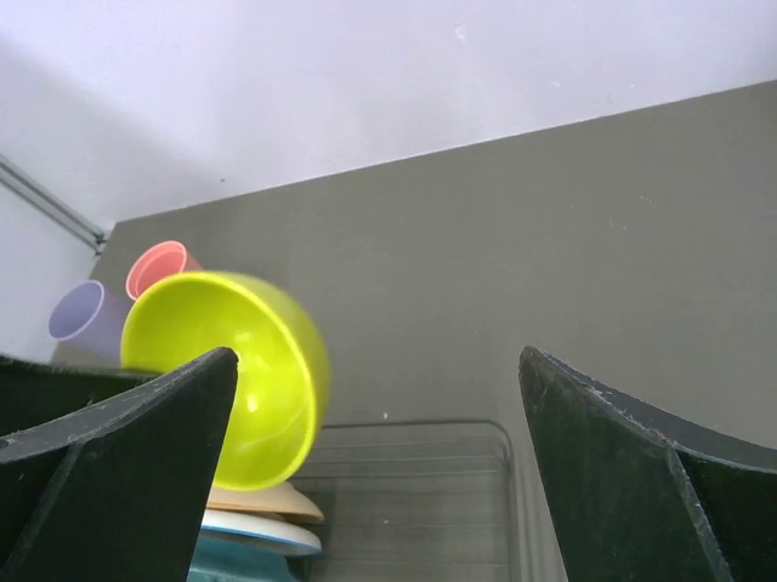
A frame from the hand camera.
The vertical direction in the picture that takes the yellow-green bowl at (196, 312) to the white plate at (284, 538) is down.
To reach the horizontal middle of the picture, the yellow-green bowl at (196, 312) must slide right.
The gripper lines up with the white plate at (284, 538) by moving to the left.
